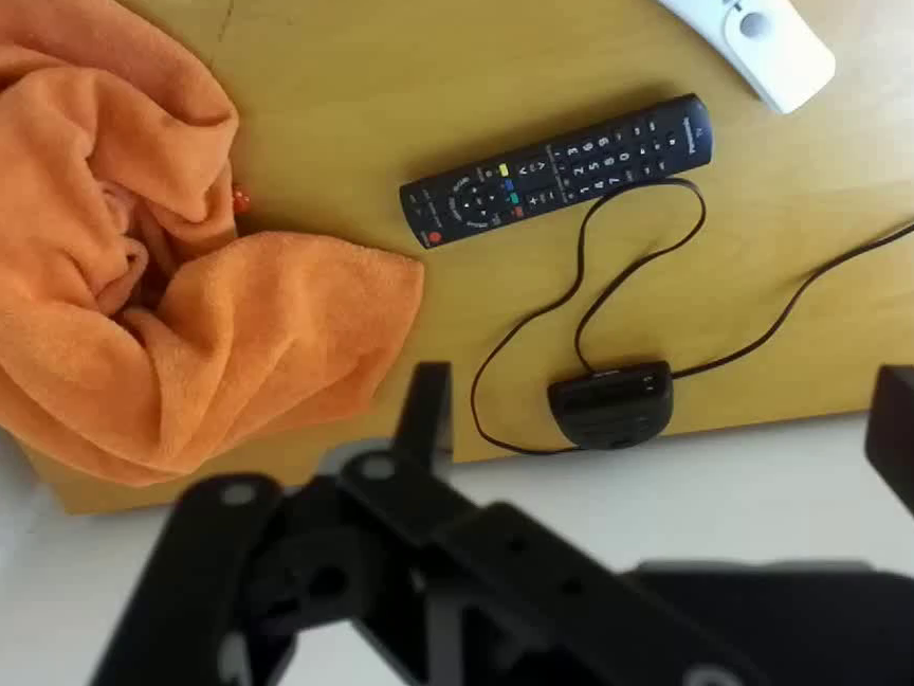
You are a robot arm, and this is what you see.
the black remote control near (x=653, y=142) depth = 51.0 cm
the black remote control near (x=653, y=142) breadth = 4.7 cm
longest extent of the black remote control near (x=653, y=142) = 21.1 cm
